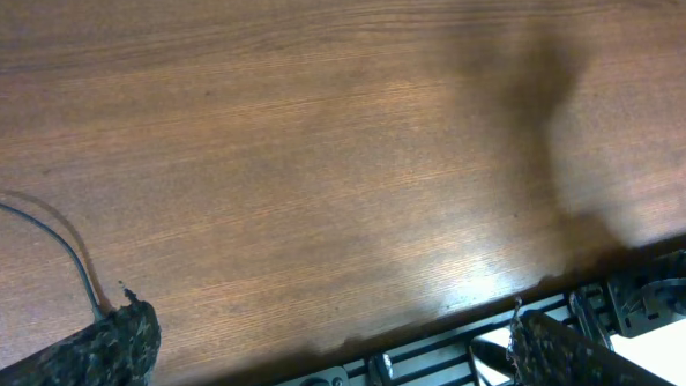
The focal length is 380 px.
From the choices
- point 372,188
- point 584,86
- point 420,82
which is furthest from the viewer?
point 584,86

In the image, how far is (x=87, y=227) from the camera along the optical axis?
1.100 feet

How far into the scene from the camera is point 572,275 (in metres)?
0.429

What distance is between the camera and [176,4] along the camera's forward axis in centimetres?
38.1

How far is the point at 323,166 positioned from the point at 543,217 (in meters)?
0.262

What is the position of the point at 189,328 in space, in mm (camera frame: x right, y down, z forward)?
(-140, 124, 341)

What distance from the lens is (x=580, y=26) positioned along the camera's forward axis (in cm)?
48.4

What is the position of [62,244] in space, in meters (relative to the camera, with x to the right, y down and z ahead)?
(-0.248, 0.046, 0.329)

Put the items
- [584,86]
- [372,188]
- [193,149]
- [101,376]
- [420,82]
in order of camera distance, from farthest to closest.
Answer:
[584,86] > [420,82] > [372,188] > [193,149] > [101,376]

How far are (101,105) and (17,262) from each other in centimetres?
15.5

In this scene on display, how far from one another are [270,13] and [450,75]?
0.213m

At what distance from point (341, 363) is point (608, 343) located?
0.964 feet

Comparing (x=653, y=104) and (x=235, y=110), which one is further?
(x=653, y=104)

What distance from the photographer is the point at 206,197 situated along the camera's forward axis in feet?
1.181

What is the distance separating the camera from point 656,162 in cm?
47.7

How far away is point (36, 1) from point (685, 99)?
0.773 meters

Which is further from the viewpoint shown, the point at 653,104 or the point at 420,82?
the point at 653,104

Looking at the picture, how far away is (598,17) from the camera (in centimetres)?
49.3

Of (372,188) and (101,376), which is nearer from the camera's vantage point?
(101,376)

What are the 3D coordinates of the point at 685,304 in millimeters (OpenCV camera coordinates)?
(368, 120, 397)

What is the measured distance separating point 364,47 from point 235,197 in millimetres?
216

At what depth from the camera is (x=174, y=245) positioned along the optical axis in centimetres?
34.8

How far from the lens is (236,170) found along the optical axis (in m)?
0.369
